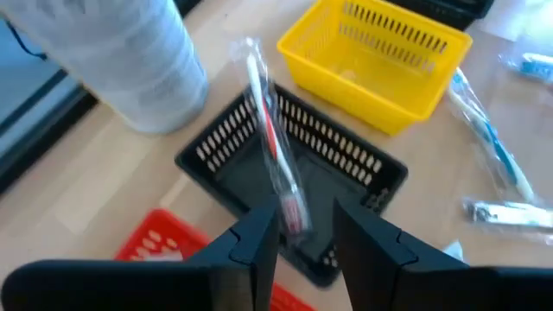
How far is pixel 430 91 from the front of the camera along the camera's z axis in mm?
263

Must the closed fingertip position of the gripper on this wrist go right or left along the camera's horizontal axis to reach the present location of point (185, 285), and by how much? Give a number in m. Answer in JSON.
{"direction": "left", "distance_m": 0.022}

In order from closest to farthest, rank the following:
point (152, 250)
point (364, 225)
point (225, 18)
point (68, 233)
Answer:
1. point (364, 225)
2. point (152, 250)
3. point (68, 233)
4. point (225, 18)

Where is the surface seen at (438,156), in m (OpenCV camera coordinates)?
(0.157, -0.001, 0.273)

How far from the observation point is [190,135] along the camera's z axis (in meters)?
0.299

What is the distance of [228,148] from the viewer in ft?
0.881

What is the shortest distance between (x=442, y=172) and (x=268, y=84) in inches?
7.29

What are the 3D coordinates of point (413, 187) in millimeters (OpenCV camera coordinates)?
(126, 28, 262)

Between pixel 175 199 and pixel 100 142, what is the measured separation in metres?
0.114

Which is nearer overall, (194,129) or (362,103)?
(362,103)

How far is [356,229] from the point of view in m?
0.079

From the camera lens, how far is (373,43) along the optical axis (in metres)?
0.316

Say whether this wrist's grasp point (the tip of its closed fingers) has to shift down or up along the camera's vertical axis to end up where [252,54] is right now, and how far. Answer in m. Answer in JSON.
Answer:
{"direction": "up", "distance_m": 0.111}

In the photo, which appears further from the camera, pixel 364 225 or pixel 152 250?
pixel 152 250

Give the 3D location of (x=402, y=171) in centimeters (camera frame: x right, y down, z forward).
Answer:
(9.5, 1.0, 21.4)

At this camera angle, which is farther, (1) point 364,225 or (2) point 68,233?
(2) point 68,233

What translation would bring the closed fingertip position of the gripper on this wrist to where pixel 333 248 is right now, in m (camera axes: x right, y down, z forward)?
(0.037, 0.058, 0.129)

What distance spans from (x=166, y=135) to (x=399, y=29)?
10.62 inches

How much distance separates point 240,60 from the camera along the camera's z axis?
0.338 metres

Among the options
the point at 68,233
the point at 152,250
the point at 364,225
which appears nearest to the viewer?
the point at 364,225

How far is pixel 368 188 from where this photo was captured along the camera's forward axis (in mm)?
256

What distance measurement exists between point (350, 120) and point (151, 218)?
0.685ft

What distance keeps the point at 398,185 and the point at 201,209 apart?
0.573 feet

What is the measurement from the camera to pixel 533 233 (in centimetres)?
24.0

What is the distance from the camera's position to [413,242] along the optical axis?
0.067 metres

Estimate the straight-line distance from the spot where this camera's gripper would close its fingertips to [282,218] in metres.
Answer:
0.135

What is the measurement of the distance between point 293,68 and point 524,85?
253 mm
